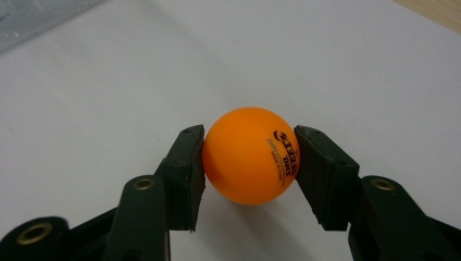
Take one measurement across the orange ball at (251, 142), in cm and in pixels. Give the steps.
True size ≈ 3.3 cm
Opposite edges: (251, 108), (251, 203)
Size in the image = 203 - 108 = 95 px
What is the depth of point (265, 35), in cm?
18.9
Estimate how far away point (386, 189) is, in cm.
6.4
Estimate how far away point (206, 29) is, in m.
0.19
